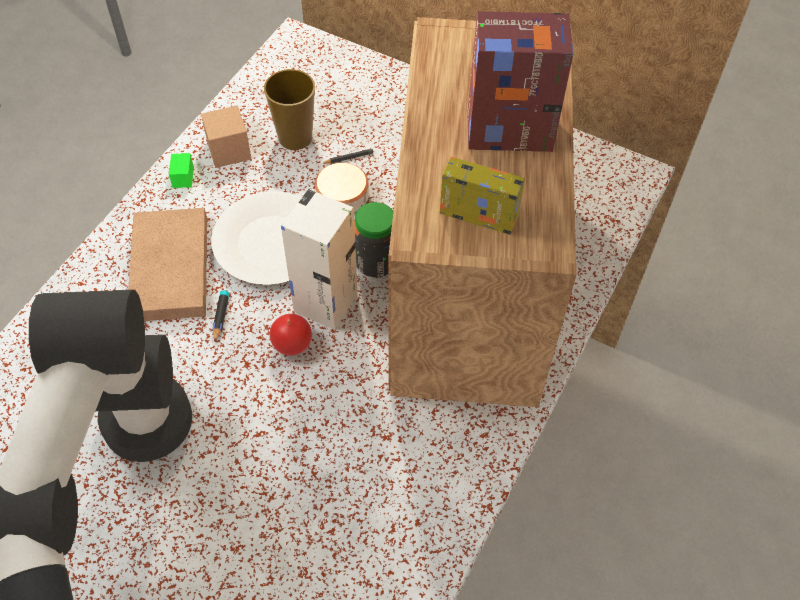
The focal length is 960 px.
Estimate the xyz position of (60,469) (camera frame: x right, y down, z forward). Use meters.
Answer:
(-0.364, 0.182, 1.030)

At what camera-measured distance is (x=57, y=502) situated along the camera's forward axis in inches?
40.36

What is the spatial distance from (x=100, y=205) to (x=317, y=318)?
1.195 metres

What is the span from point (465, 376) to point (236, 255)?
0.420 metres

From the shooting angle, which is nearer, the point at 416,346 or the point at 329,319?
the point at 416,346

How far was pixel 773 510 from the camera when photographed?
1.962 metres

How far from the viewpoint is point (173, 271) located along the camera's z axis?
1420 millimetres

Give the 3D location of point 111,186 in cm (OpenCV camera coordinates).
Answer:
(-72.6, -28.6, 241.6)

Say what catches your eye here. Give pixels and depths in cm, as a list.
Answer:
- plate [254, 237]: 148.6 cm
- jar [373, 238]: 136.8 cm

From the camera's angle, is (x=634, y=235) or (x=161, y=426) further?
(x=634, y=235)

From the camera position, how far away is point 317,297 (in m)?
1.347

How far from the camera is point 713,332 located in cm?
219.6

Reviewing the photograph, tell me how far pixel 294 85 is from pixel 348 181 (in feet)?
0.622

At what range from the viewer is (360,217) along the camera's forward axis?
137.4cm

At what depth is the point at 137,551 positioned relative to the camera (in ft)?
3.989

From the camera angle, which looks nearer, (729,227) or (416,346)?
(416,346)

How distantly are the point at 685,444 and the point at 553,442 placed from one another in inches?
11.05

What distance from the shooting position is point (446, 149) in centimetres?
116.6
